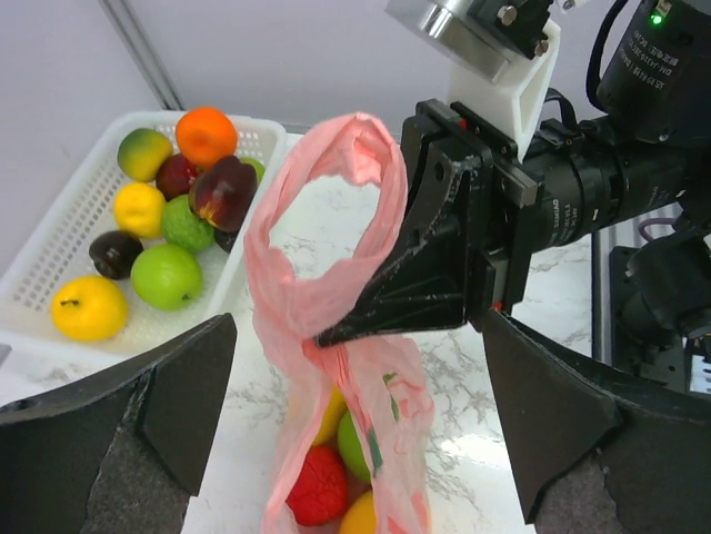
answer left or right: which way must the green apple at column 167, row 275 move to be horizontally centred in the image?
Options: left | right
Answer: right
quick one: does the green apple move right or left to get to the yellow lemon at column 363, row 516?
Options: right | left
Answer: right
In the displayed image, does the yellow lemon lie down or up relative to the green apple?
Options: up | down
Answer: down
